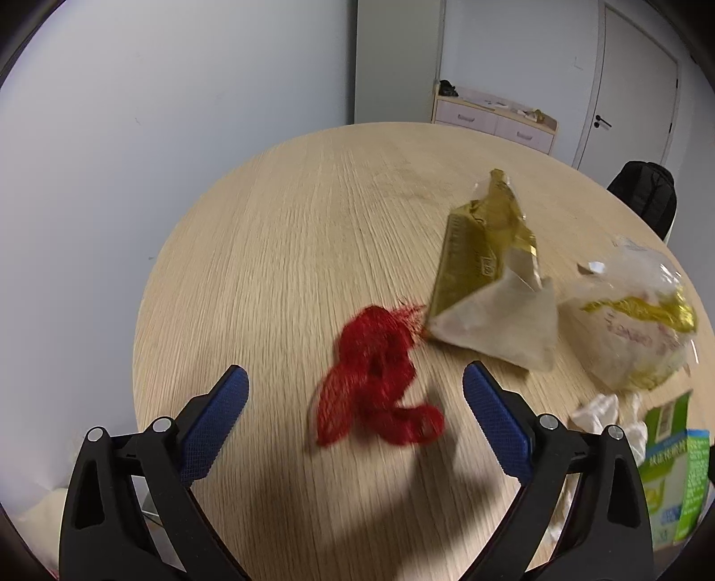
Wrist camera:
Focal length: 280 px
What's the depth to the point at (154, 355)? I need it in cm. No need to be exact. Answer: 13 centimetres, roughly.
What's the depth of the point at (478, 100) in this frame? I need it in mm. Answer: Depth: 1321 millimetres.
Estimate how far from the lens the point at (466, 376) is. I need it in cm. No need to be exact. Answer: I'd estimate 11 centimetres.
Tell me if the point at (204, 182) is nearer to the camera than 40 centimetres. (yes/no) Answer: No.
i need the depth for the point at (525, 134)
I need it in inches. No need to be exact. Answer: Depth: 48 inches.
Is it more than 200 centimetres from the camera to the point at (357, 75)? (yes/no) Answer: No.
